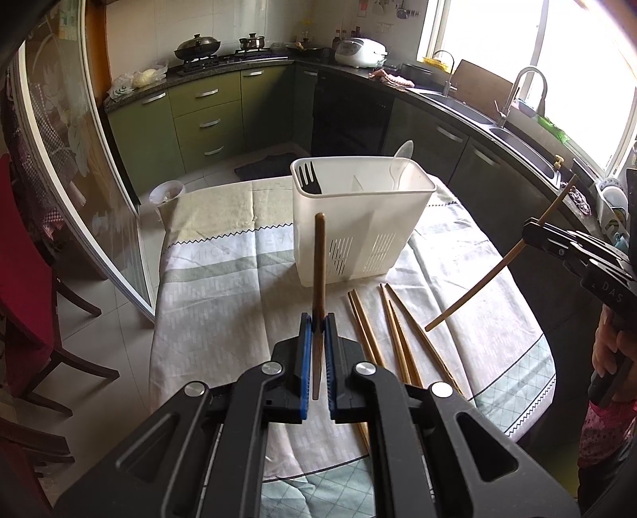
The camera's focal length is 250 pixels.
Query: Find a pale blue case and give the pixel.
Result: This photo doesn't show any pale blue case.
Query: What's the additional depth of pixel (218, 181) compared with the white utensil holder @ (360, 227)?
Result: 134.9 cm
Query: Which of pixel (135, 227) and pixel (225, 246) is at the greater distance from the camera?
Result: pixel (135, 227)
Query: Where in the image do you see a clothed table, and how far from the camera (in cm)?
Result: (223, 319), 28.8 cm
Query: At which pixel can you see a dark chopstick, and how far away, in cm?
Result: (319, 279), 11.8 cm
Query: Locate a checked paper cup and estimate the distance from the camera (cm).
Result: I can't see the checked paper cup here.
